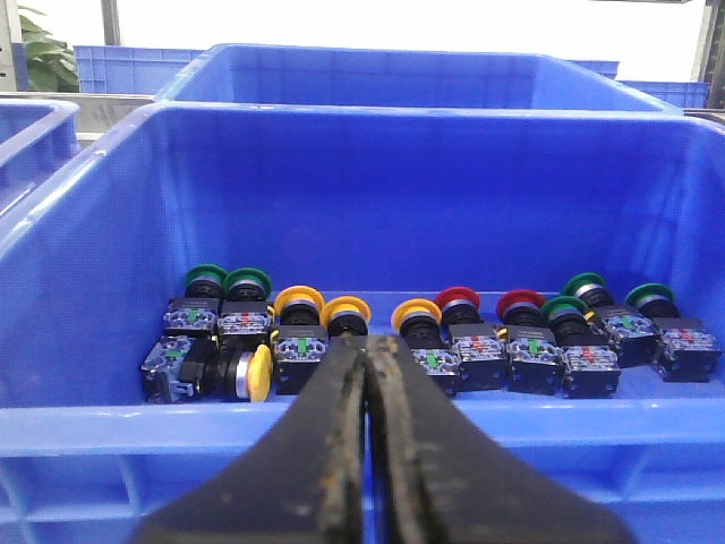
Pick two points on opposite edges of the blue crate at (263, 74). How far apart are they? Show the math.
Real span ≈ 42.7 cm
Edge pixels: (181, 72), (616, 84)
Span in pixels = √((616 − 181)² + (84 − 72)²) = 435 px
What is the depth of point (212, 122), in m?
0.407
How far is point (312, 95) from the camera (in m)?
0.724
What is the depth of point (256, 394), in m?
0.346
